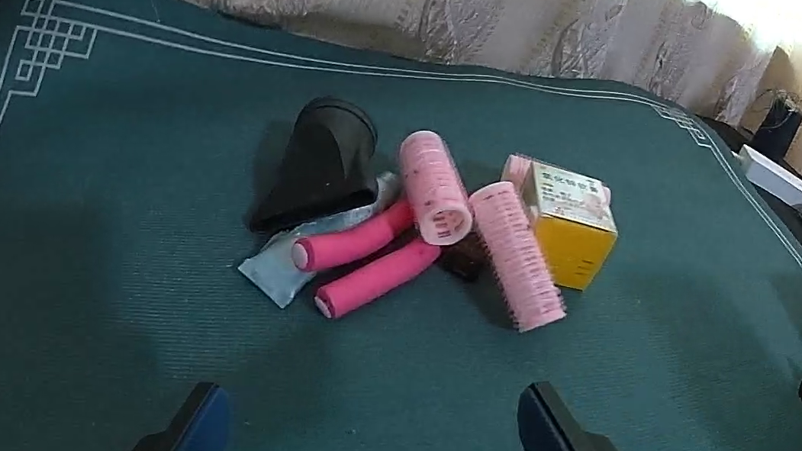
Operator: What's the distance to the pink rollers at (519, 252) from the camera position?
[A] 14.0 centimeters [B] 20.7 centimeters [C] 45.1 centimeters [D] 30.6 centimeters
Robot: [B]
Operator: What is the longest measurement of the pink rollers at (519, 252)?
[A] 7.1 centimeters [B] 13.0 centimeters
Robot: [A]
